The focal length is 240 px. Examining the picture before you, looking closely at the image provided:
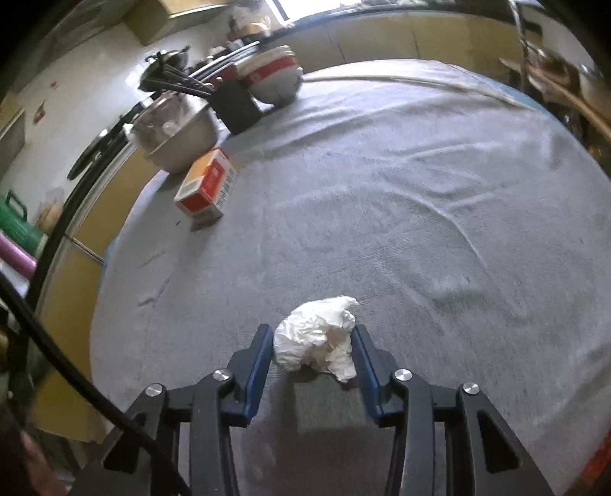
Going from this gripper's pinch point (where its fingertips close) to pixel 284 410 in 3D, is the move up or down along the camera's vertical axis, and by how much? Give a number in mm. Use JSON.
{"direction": "down", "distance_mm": 52}

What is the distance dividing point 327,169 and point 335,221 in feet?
0.231

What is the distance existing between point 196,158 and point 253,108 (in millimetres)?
144

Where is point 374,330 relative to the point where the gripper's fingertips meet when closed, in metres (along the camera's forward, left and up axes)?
(0.003, -0.038, -0.001)

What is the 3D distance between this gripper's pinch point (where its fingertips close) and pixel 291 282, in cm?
5.1

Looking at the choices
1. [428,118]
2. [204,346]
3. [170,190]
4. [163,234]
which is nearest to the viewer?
[204,346]

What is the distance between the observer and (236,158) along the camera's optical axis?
312 millimetres

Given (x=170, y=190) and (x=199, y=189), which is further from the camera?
(x=170, y=190)

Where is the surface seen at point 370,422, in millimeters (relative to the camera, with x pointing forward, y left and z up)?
(106, -34, -85)

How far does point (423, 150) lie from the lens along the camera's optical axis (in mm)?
184

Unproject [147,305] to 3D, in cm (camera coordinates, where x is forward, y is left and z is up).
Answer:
(23.2, 19.4, -4.5)

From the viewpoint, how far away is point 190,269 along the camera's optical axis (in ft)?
0.743

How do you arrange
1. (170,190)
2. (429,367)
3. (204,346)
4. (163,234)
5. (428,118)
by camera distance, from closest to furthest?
1. (429,367)
2. (204,346)
3. (428,118)
4. (163,234)
5. (170,190)

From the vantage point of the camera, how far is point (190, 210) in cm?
23.7

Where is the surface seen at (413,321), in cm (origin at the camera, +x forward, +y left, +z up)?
(12.5, -6.1, -3.1)

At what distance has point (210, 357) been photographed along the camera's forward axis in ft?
0.544

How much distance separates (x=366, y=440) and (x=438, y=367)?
5.7cm

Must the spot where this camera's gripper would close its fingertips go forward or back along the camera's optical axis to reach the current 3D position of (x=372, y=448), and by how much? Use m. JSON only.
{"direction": "back", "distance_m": 0.031}

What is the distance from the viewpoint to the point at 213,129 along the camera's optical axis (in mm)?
377

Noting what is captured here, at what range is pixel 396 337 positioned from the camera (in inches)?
4.92

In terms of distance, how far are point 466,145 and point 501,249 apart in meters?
0.121

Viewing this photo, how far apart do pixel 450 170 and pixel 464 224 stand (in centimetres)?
5.9

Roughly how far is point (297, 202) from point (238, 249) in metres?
0.069

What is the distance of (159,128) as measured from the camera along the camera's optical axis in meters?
0.306

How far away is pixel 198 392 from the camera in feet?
0.212

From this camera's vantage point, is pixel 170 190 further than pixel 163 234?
Yes

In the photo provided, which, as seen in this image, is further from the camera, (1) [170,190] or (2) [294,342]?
(1) [170,190]
